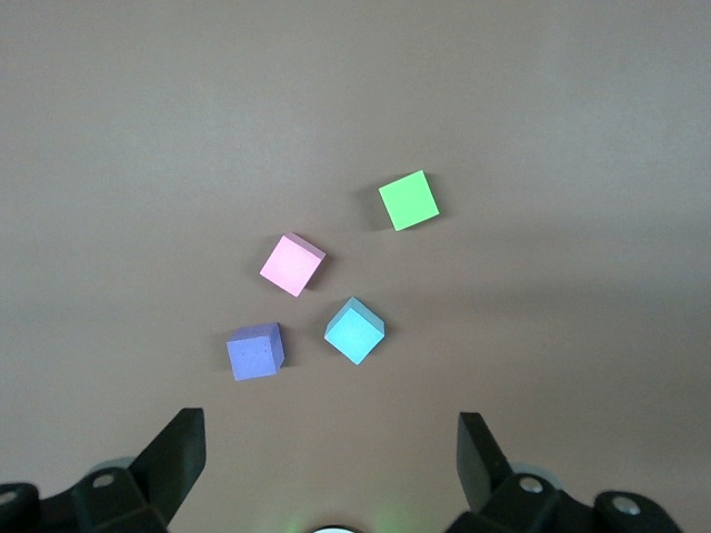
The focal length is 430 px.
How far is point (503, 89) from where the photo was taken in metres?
0.578

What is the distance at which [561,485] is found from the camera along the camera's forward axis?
0.693m

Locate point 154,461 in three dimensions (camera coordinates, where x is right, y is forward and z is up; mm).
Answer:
(-55, 115, -51)

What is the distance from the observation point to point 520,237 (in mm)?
617

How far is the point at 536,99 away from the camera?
1.899 ft

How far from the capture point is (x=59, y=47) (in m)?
0.587

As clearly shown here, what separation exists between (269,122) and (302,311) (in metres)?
0.276

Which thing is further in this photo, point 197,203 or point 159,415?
point 159,415

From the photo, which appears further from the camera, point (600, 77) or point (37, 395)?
point (37, 395)

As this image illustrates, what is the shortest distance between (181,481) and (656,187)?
0.685 m

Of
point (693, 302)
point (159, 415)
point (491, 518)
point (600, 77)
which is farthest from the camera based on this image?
point (159, 415)

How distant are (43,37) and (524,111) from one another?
66.5 cm

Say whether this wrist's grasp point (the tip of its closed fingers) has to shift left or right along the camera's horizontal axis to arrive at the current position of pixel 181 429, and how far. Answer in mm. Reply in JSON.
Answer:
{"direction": "left", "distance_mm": 45}

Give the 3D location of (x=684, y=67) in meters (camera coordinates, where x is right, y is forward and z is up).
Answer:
(0.430, 0.564, 0.270)

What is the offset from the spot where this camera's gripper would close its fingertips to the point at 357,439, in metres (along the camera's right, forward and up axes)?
(0.007, 0.527, -0.208)

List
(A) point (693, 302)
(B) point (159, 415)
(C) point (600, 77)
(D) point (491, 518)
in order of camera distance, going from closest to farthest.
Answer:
(D) point (491, 518), (C) point (600, 77), (A) point (693, 302), (B) point (159, 415)

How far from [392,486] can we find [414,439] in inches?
3.75

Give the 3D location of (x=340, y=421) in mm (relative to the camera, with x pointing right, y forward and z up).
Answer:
(-29, 686, -239)

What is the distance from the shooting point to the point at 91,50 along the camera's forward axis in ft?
1.924

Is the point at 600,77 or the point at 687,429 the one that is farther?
the point at 687,429

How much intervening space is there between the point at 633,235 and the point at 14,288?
0.928m

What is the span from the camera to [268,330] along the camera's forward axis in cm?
63.2

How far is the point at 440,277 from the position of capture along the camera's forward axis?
63.3 centimetres

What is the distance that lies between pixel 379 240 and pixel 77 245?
454 mm

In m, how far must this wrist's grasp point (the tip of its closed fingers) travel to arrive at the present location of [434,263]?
0.486

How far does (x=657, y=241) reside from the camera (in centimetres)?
61.0

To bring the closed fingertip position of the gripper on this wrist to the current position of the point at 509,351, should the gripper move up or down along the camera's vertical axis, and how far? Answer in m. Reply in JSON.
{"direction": "down", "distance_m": 0.059}
